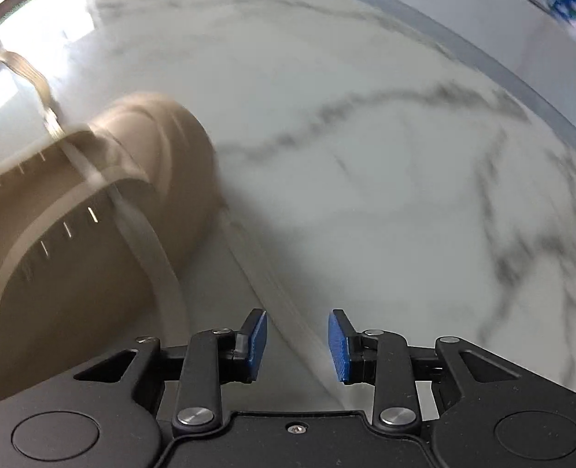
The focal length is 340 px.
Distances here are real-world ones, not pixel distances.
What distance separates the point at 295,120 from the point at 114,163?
0.15m

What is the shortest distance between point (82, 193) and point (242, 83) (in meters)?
0.18

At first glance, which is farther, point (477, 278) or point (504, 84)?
point (504, 84)

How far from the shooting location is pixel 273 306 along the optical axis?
0.20 metres

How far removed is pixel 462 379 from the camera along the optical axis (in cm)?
6.5

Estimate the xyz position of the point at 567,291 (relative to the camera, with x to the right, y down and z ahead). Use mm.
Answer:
(244, 51, 227)

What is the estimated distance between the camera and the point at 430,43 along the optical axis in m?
0.34

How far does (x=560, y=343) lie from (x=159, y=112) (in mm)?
337

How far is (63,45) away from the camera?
0.29 meters

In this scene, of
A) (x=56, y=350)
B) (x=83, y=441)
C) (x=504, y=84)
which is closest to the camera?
(x=83, y=441)

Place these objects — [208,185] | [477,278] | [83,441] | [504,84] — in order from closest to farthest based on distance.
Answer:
[83,441] < [208,185] < [477,278] < [504,84]

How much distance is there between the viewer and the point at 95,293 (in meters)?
0.15

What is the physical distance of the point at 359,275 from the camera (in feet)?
0.71

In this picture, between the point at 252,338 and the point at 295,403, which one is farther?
the point at 295,403

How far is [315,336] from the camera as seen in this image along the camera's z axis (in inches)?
7.77

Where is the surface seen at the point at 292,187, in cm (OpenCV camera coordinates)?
(0.3, -3.2, 23.7)

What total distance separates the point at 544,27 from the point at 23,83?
140.2 cm

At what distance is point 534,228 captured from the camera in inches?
9.75

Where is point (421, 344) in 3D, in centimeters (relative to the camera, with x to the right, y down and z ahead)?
(8.4, 7.1, 20.1)

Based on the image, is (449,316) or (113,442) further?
(449,316)

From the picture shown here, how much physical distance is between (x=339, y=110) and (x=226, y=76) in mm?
103

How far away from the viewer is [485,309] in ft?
0.70

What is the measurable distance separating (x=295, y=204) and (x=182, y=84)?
150 mm
